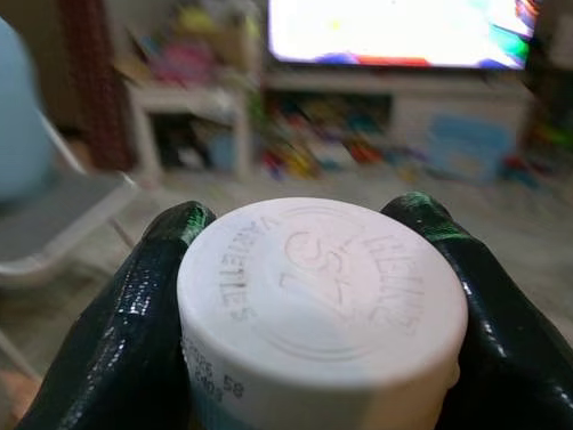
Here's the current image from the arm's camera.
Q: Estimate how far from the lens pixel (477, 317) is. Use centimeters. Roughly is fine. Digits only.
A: 6
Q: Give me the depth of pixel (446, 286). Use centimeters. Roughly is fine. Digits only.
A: 6
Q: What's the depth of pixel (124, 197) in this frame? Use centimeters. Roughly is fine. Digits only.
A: 100
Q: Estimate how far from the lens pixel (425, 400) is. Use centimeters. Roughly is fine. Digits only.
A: 6
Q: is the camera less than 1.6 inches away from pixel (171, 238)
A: Nope
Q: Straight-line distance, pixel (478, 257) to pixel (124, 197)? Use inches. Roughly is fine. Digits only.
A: 40
